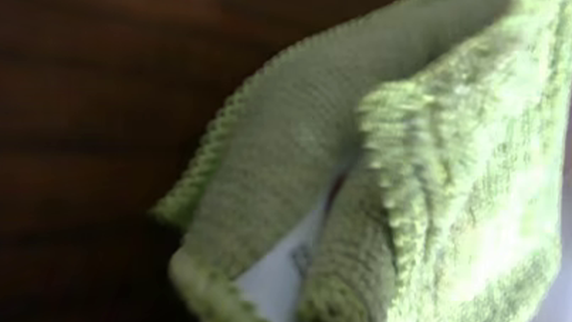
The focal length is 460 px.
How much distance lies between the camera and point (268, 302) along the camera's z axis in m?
0.065

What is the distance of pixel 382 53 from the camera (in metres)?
0.086

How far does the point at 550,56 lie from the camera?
0.117 m

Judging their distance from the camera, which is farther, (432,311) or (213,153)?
(432,311)

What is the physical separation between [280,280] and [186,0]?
0.154 feet

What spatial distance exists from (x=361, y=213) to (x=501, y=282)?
0.268 ft

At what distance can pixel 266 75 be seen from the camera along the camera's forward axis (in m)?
0.086

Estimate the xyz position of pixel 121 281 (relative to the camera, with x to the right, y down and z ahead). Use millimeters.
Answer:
(-26, 19, 74)

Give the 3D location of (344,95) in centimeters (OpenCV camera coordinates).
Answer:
(1.0, -1.1, 7.9)

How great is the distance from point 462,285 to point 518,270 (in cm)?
3.8

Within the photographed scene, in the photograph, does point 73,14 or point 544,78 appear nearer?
point 73,14

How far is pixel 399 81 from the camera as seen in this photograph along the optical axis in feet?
0.273

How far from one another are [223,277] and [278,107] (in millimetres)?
29

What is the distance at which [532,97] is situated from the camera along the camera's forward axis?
0.114 meters

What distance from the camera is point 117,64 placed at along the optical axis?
6.9 centimetres

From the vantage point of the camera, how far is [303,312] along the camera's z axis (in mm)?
66

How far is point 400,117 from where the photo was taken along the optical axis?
0.242 feet

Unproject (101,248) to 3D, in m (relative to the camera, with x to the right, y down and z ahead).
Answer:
(-0.027, 0.013, 0.071)

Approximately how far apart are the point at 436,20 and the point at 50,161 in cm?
7.6

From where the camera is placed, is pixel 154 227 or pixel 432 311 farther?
pixel 432 311

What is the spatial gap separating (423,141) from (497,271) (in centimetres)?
7.1
